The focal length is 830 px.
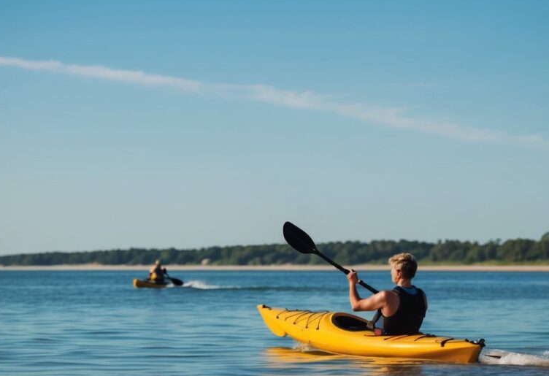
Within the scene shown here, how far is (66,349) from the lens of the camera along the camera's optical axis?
46.5 ft

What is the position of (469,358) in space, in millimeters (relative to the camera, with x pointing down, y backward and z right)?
(2248, -10878, 2570)

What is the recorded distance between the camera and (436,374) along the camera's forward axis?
33.3 feet

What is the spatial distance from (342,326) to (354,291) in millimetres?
2696

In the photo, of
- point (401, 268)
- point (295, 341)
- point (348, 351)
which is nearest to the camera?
point (401, 268)

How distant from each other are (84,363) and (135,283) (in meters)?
32.0

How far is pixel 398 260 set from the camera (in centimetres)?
1040

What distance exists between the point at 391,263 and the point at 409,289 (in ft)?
1.33

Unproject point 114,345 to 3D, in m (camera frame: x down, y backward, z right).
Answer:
(2.85, -14.94, -2.88)

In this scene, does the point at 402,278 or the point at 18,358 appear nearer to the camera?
the point at 402,278

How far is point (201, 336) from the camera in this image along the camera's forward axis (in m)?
16.8

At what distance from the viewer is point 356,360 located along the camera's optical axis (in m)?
11.9

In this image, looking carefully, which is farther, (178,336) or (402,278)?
(178,336)

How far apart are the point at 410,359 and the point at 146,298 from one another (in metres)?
26.5

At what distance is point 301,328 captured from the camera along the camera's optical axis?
1381cm

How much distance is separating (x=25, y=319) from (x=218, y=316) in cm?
531

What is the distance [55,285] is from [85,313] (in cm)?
4127

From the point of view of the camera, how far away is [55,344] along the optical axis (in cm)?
1520

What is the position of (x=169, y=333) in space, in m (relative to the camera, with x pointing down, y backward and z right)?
(3.12, -17.79, -2.25)

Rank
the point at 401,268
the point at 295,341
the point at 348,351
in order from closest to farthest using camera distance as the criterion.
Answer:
the point at 401,268, the point at 348,351, the point at 295,341

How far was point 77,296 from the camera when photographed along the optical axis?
42110 millimetres

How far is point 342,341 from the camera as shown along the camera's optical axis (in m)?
12.4

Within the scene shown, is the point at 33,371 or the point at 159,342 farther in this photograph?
the point at 159,342
